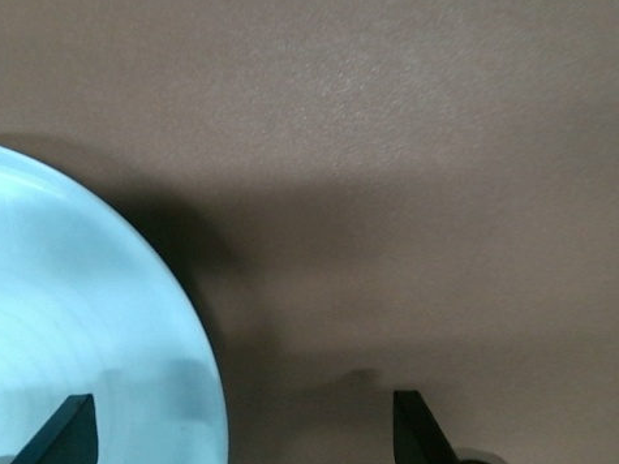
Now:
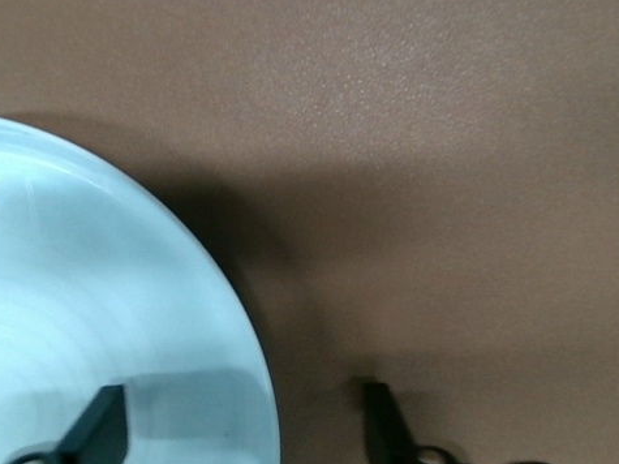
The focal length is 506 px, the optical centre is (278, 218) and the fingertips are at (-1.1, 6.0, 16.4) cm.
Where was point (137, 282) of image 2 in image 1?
[103, 288]
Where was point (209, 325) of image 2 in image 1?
[168, 327]
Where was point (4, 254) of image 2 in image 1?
out of view
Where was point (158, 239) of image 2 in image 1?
[121, 249]
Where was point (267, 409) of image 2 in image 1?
[218, 403]
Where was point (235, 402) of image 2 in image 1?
[192, 397]
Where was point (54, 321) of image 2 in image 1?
[24, 324]
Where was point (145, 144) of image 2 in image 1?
[110, 162]
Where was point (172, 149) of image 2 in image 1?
[135, 167]
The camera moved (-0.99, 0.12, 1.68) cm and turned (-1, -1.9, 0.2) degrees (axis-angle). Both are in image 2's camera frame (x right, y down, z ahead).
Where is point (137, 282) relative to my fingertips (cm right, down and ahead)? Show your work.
In image 1: (103, 288)
Lens distortion: small
Corrected for the turn = (103, 288) rotated by (1, 1.9, -0.2) degrees = (122, 279)
Parallax in x = 122 - 137 = -15 px
Pixels from centre = 122 - 278 = -156 px
Depth = (focal length · move right - pixels from centre · move ahead) / parallax = (506 · (-0.99) - (-156) · 1.68) / (-15) = (-500.94 - (-262.08)) / (-15) = -238.86 / (-15) = 15.9 cm
Right of the camera = (x - centre x) · depth / focal length = (137 - 278) · 15.9 / 506 = -4.4 cm
Down from the camera = (y - centre y) · depth / focal length = (282 - 218) · 15.9 / 506 = 2.0 cm
From the fingertips = (right, down, depth) - fingertips = (-4.4, 2.0, 15.9) - (-1.1, 6.0, 16.4) = (-3.3, -4.0, -0.5) cm
Is that point where the fingertips would close? no
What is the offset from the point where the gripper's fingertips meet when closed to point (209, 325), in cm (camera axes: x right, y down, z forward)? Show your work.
In image 1: (168, 327)
Lens distortion: small
Corrected for the turn = (168, 327) rotated by (1, 1.9, -0.2) degrees = (186, 317)
Parallax in x = 186 - 209 = -23 px
Pixels from centre = 186 - 278 = -92 px
Depth = (focal length · move right - pixels from centre · move ahead) / parallax = (506 · (-0.99) - (-92) · 1.68) / (-23) = (-500.94 - (-154.56)) / (-23) = -346.38 / (-23) = 15.1 cm
Right of the camera = (x - centre x) · depth / focal length = (209 - 278) · 15.1 / 506 = -2.1 cm
Down from the camera = (y - centre y) · depth / focal length = (325 - 218) · 15.1 / 506 = 3.2 cm
From the fingertips = (right, down, depth) - fingertips = (-2.1, 3.2, 15.1) - (-1.1, 6.0, 16.4) = (-1.0, -2.8, -1.3) cm
Is that point where the fingertips would close? no
